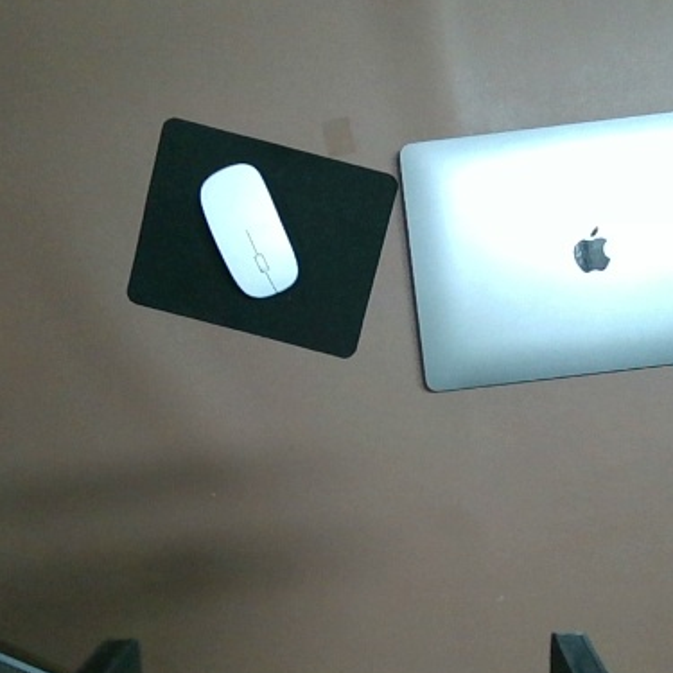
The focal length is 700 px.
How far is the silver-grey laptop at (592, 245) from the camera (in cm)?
59.0
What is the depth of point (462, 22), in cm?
57.4
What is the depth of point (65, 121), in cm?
58.8
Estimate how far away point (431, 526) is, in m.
0.633
